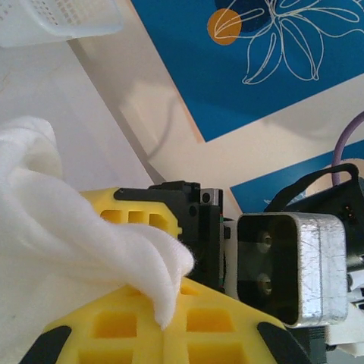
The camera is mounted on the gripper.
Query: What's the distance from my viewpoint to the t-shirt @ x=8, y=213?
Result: Around 8.6 cm.
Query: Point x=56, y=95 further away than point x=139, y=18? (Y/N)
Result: N.
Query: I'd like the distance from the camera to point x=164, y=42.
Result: About 58.0 cm.
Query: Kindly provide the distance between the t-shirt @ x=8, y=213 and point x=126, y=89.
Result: Roughly 59.7 cm in a straight line.
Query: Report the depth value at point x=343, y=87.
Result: I'd say 56.4 cm.
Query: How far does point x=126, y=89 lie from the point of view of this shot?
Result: 64.1 cm or so.
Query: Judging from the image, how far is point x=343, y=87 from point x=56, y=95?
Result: Close to 50.8 cm.
